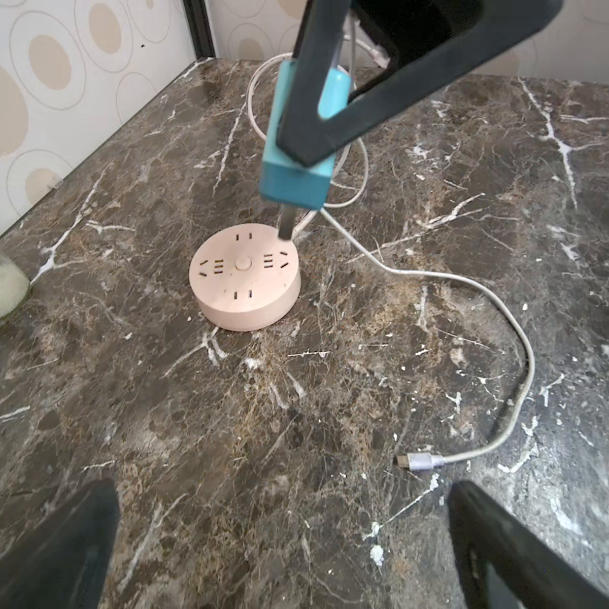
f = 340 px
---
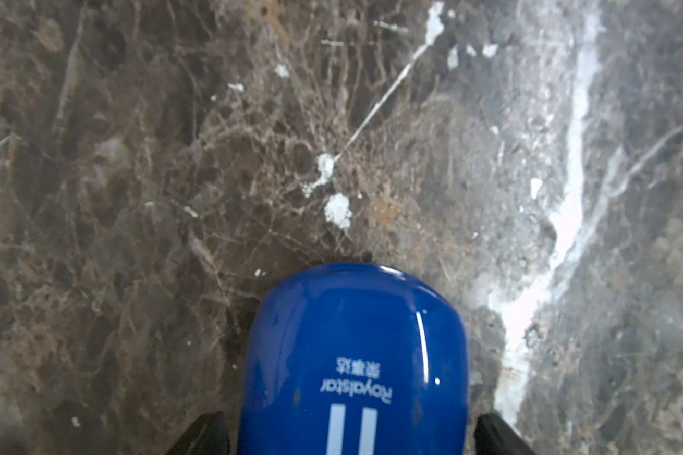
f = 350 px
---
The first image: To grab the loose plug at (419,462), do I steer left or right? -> right
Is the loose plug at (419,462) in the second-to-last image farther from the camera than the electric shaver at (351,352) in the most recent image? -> Yes.
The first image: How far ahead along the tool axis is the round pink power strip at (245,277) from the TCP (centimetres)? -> 21.5
